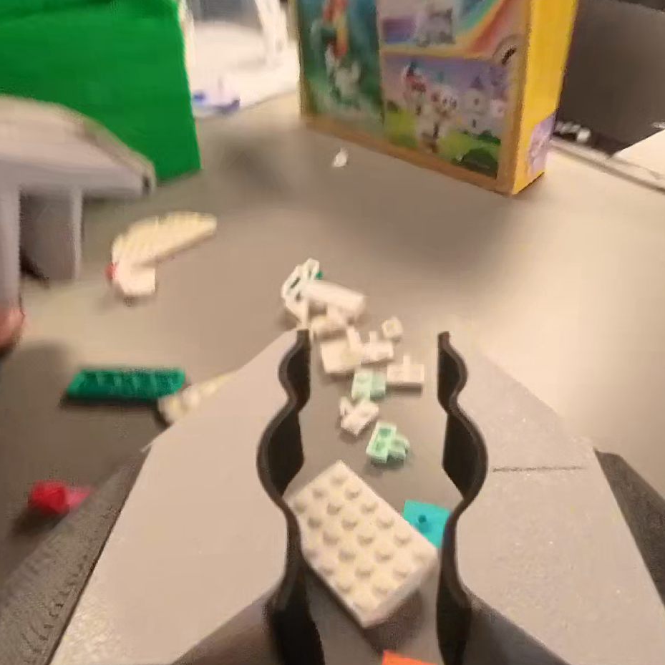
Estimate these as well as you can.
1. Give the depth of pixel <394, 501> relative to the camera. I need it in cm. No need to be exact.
20 centimeters
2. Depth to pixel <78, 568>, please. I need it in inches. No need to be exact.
3 inches
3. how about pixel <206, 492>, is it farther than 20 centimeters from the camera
No
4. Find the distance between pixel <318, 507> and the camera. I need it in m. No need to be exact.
0.19 meters
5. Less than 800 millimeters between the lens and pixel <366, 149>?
Yes
